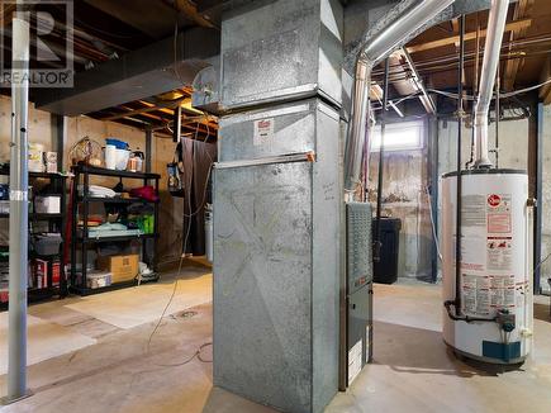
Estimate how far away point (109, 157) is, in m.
4.44
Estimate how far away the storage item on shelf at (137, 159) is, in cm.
486.1
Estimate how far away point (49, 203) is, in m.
3.89
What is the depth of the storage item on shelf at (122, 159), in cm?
459.0
